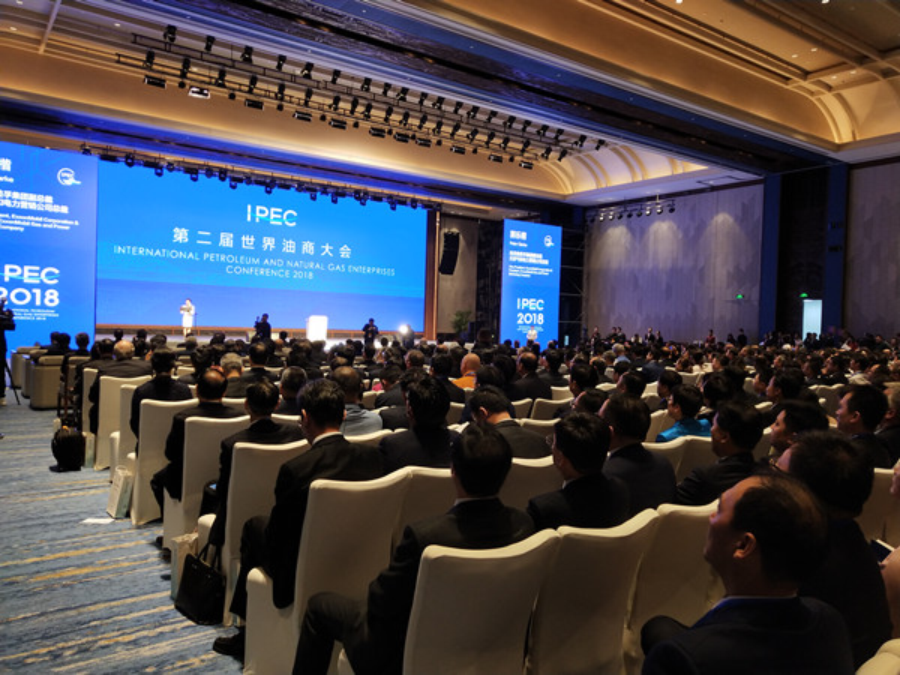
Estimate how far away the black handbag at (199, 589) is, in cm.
413.1
